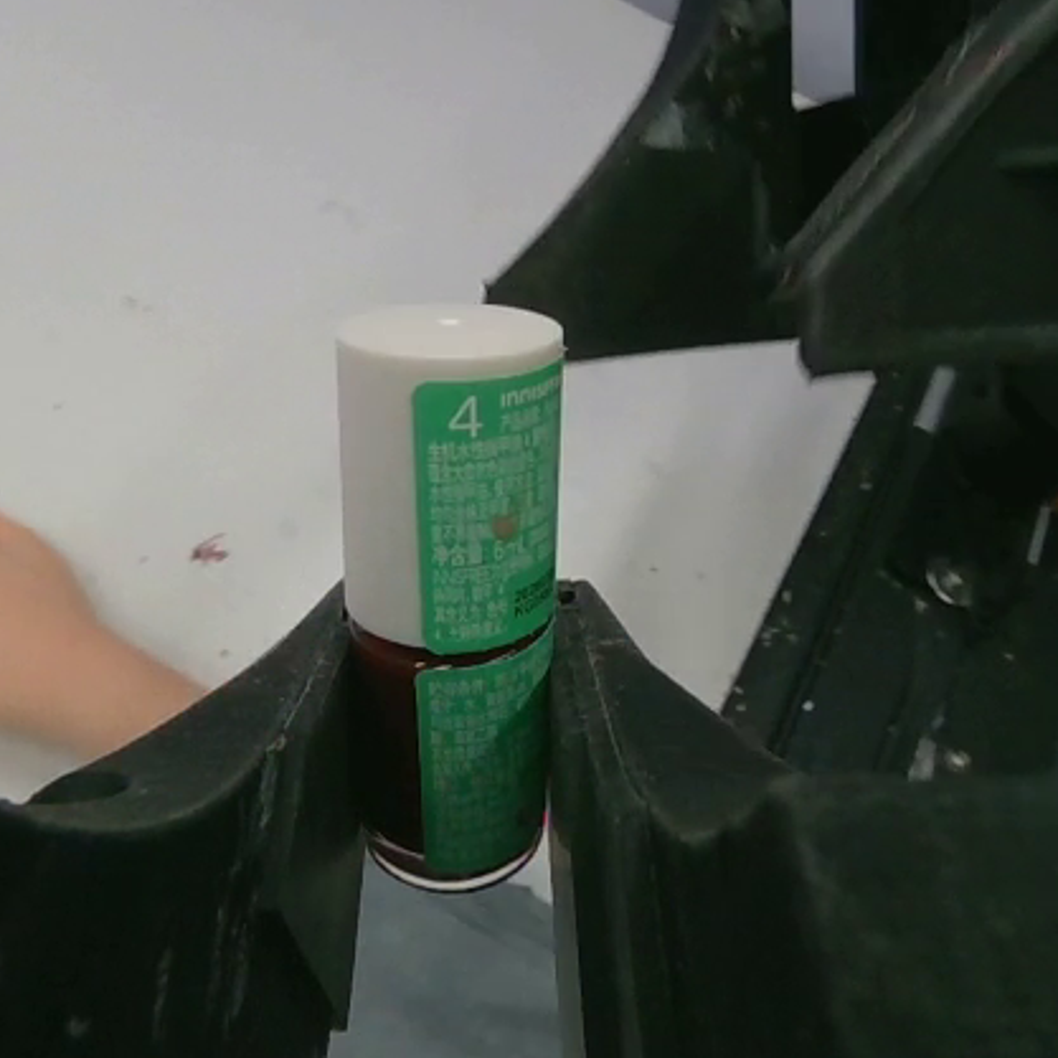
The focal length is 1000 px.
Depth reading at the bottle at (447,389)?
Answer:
4 inches
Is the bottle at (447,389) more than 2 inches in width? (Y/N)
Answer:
N
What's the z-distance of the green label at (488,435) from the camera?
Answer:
4 inches
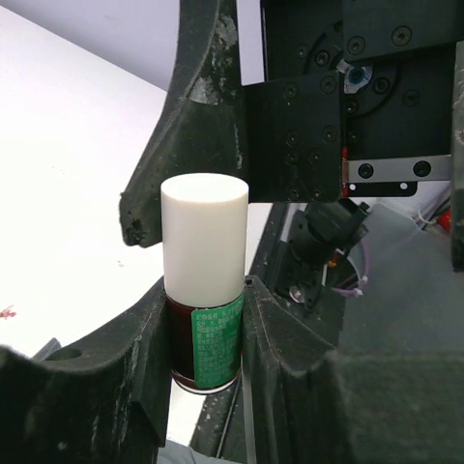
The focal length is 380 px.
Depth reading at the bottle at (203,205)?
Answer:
4 inches
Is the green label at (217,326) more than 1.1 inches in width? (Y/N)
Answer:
N
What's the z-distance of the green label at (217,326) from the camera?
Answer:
4 inches
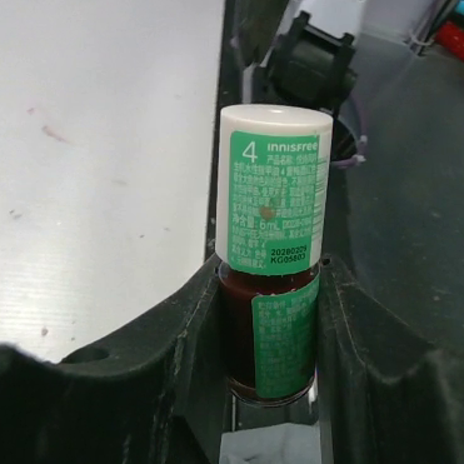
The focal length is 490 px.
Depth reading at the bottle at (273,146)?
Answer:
4 inches
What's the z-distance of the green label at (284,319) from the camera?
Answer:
4 inches
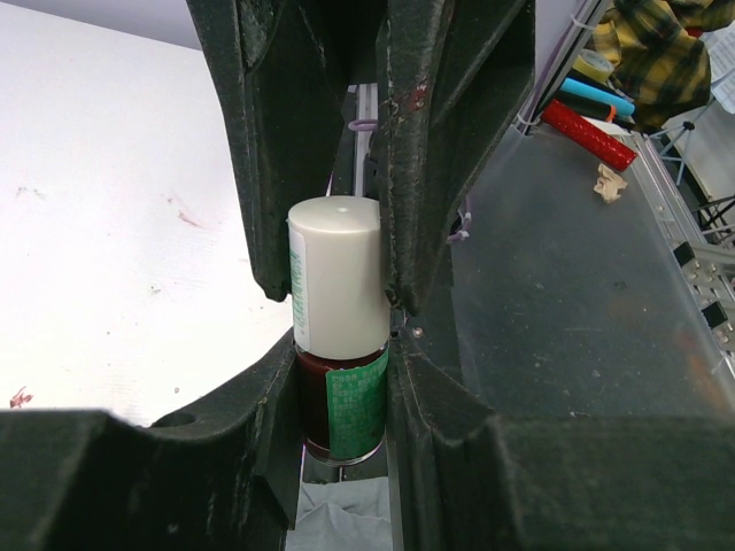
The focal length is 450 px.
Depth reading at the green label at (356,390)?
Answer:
4 inches
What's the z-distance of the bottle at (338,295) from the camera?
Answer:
4 inches
